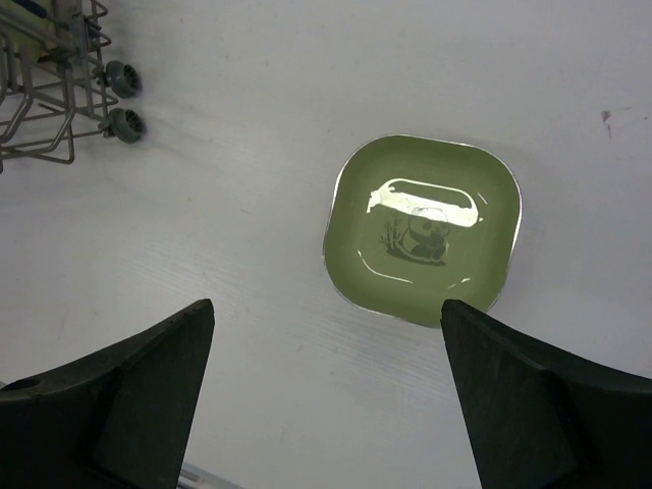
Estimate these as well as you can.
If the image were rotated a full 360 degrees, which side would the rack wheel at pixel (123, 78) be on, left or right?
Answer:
Left
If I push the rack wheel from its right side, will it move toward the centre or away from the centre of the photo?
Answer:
Away from the centre
